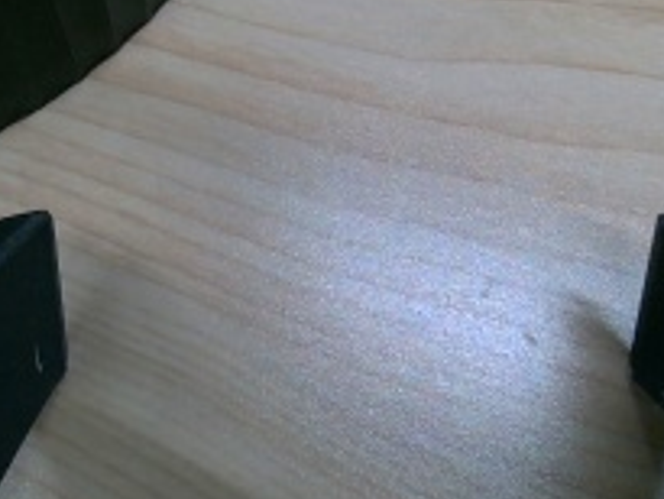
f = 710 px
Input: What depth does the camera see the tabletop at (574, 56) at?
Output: 0.127 meters.
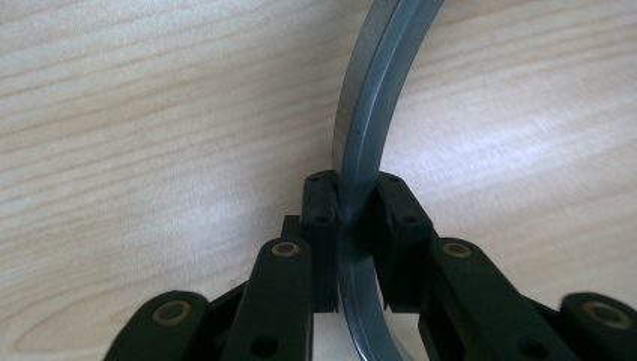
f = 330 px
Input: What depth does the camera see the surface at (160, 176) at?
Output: 0.118 meters.
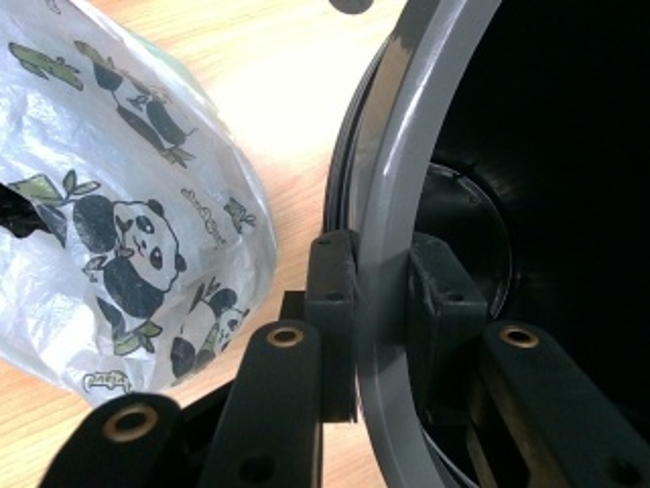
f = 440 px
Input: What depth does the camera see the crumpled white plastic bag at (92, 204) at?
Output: 0.182 meters.
